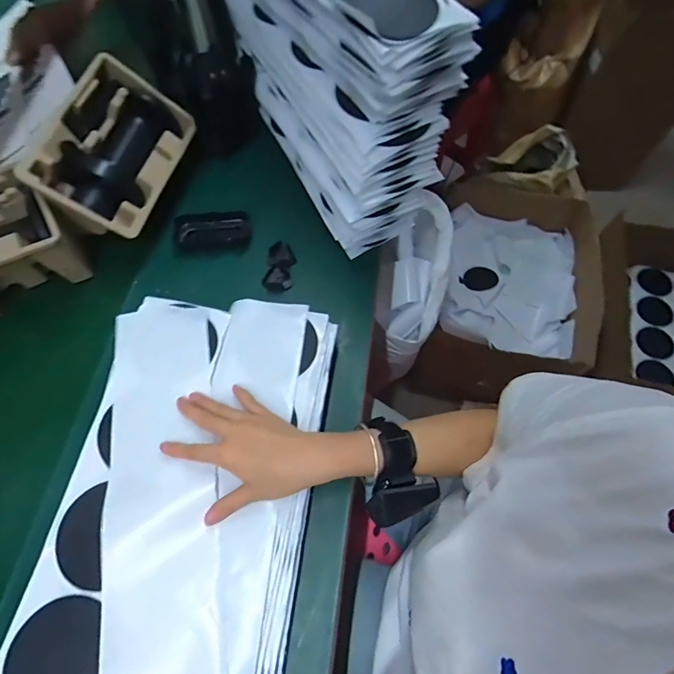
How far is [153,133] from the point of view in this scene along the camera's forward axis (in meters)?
0.61

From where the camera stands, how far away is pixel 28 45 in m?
0.69

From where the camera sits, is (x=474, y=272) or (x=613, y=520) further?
(x=474, y=272)

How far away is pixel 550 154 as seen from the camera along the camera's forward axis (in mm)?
1272

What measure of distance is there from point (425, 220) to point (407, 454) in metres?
0.67

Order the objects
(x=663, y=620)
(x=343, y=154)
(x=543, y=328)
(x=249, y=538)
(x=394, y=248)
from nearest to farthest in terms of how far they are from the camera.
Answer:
(x=663, y=620)
(x=249, y=538)
(x=343, y=154)
(x=394, y=248)
(x=543, y=328)

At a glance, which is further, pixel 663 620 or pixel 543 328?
pixel 543 328

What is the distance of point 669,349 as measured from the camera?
1.17 meters

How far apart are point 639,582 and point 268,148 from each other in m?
0.69

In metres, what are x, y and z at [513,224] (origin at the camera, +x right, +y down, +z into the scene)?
(0.542, -0.345, 1.253)

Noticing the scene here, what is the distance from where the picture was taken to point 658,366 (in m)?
1.15

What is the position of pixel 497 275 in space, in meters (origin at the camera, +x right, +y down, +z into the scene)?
(0.465, -0.179, 1.185)

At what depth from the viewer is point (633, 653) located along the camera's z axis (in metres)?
0.18

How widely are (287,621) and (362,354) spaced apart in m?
0.30

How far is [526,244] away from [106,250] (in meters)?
1.09

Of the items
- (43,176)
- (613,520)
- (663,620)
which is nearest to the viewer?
(663,620)

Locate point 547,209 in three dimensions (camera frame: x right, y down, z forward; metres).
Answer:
(0.613, -0.372, 1.194)

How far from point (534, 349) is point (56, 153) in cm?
111.3

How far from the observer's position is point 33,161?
498 millimetres

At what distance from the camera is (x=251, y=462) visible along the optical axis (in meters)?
0.39

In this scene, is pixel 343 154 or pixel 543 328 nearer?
pixel 343 154

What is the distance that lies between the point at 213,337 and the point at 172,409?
0.10 metres

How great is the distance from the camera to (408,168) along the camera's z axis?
48.9 centimetres
